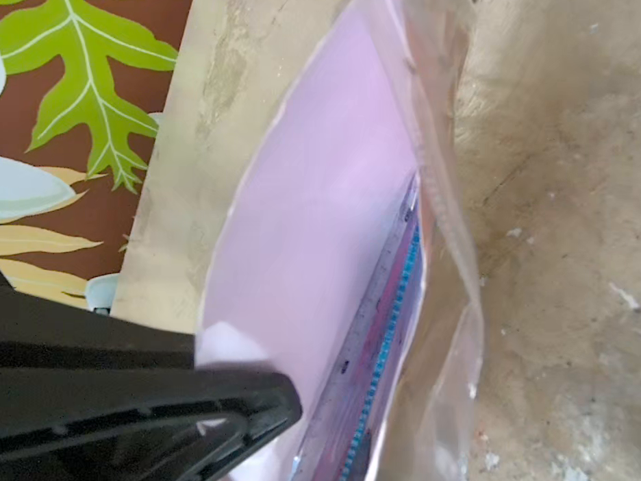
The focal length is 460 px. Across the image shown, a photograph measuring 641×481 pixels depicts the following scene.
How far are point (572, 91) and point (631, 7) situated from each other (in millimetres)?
26

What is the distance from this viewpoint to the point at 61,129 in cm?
55.4

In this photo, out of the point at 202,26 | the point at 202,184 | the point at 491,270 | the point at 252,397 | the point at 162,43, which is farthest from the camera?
the point at 162,43

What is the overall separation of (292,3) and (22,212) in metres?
0.393

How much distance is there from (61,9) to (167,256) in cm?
25.1

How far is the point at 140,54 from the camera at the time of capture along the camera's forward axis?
55.7 cm

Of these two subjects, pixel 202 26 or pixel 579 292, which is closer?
pixel 579 292

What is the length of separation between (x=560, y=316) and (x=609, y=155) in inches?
1.80

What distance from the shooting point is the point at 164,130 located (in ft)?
1.698

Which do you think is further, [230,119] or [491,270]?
[230,119]

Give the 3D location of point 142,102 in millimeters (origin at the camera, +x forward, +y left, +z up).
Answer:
(574, 182, 137)

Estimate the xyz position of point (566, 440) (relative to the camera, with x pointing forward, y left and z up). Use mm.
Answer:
(115, -69, -53)

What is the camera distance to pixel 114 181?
58.9cm

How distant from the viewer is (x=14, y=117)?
535mm

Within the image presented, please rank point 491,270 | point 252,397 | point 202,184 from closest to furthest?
point 252,397
point 491,270
point 202,184

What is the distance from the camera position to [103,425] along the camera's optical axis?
0.114 metres

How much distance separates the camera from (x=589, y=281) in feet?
0.384

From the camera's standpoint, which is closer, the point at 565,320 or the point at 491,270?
the point at 565,320

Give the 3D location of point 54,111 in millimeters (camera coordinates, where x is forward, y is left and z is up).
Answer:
(546, 252, 117)

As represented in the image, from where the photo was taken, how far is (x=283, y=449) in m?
0.132

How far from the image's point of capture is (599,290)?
0.114 metres

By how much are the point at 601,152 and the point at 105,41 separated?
53.3cm
